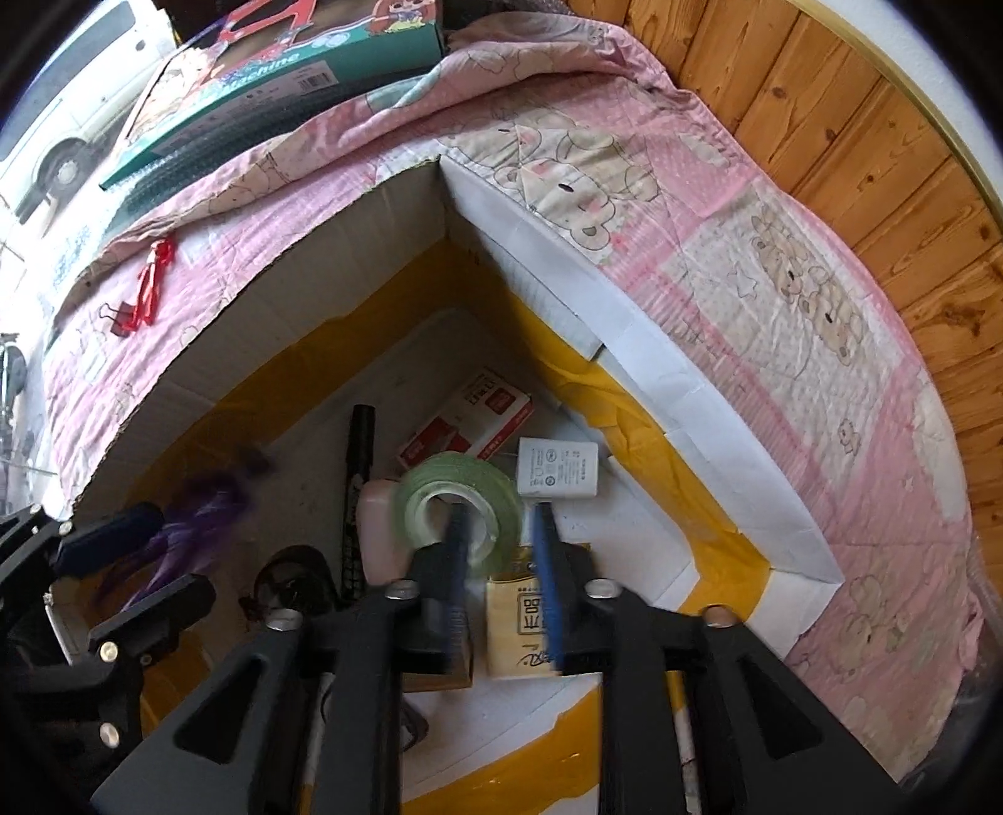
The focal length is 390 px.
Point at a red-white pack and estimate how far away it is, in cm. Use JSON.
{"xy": [469, 419], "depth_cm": 20.6}
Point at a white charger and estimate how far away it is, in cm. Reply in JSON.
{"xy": [559, 466], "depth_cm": 19.5}
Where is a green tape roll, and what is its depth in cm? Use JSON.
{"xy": [460, 470], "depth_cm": 13.1}
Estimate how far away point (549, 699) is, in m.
0.186
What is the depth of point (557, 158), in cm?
28.3
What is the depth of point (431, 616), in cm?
7.2
